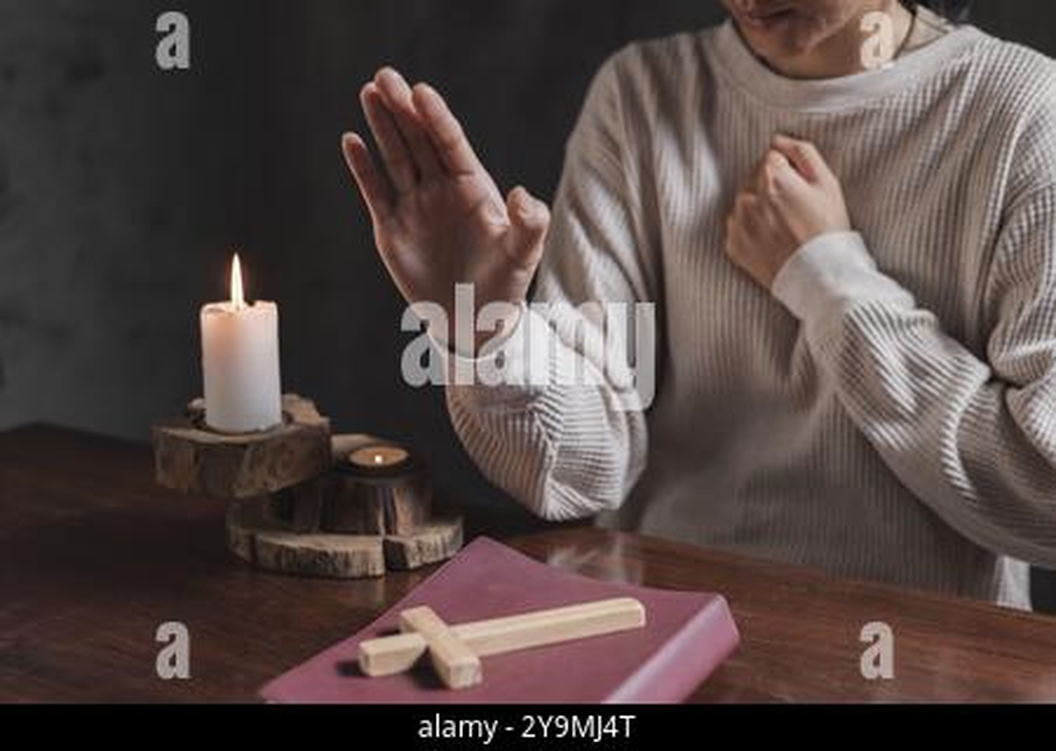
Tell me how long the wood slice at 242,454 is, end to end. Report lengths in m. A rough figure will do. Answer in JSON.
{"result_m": 0.1}

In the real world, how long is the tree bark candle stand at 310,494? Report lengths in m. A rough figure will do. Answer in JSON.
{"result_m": 0.2}

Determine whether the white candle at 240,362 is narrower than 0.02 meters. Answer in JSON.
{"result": false}

